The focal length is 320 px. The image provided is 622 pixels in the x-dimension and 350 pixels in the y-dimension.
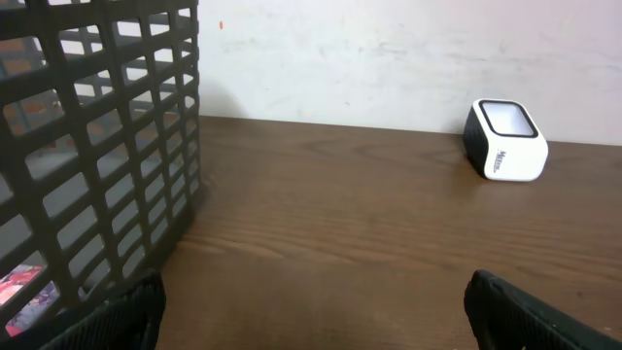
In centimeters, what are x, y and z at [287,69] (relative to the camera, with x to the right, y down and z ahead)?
(-4.7, -19.0, 56.6)

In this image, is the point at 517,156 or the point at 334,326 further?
the point at 517,156

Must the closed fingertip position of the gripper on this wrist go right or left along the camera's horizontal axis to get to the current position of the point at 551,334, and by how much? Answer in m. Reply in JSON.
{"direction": "right", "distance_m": 0.048}

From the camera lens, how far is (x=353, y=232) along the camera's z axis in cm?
35.8

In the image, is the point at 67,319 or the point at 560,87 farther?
the point at 560,87

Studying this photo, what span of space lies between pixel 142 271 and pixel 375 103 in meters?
0.469

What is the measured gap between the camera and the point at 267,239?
341 mm

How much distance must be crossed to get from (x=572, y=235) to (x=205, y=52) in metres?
0.610

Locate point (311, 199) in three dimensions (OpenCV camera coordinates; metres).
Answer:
(-0.003, 0.031, 0.405)

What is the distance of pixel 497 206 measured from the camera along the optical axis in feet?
1.360

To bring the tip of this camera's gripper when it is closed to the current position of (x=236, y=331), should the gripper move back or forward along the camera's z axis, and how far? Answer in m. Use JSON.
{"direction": "forward", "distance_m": 0.157}

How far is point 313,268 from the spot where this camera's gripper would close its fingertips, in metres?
0.223

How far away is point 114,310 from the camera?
73 mm

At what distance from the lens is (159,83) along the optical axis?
22.3 cm

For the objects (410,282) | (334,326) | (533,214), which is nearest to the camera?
(334,326)

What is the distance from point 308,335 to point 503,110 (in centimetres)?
45.2

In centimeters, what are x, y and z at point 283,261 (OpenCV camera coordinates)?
(-3.0, 8.6, 31.7)

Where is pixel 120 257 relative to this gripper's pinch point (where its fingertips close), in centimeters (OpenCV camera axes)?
(-14.0, 2.6, 13.2)

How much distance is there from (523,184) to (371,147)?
234 millimetres

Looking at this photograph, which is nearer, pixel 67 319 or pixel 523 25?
pixel 67 319

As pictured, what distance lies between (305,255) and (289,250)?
1.8 cm

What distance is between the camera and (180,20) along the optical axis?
23.4cm

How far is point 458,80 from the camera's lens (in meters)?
0.557

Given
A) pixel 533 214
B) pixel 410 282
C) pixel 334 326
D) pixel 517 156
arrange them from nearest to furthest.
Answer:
pixel 334 326 → pixel 410 282 → pixel 533 214 → pixel 517 156

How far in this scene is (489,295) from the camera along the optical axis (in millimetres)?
82

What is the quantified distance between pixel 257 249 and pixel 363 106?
36.9 cm

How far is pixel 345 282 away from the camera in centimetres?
29.9
